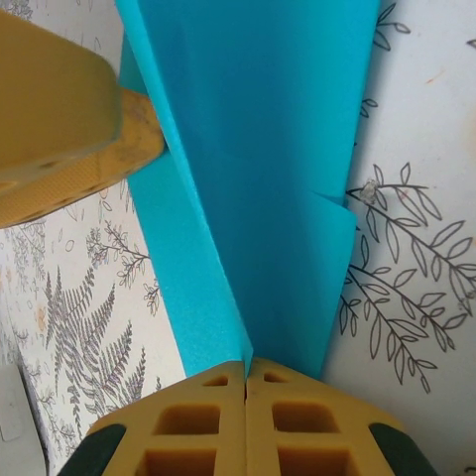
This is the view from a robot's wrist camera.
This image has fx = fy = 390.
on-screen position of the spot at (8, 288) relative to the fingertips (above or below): above
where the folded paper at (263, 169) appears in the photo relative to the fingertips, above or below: above
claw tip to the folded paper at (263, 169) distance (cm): 5.0
